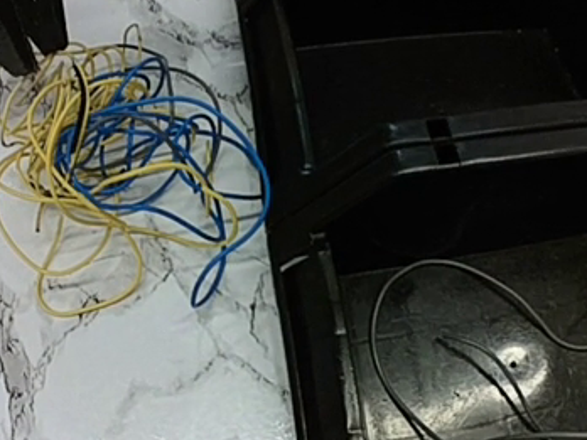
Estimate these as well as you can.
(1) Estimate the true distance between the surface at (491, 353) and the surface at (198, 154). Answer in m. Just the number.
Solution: 0.154
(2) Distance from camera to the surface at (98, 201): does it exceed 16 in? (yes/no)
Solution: no
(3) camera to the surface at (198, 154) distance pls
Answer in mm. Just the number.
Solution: 262
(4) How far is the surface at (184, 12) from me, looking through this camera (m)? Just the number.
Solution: 0.302
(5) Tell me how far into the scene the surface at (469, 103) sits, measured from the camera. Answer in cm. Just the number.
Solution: 27.1
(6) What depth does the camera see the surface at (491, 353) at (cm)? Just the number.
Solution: 21.8
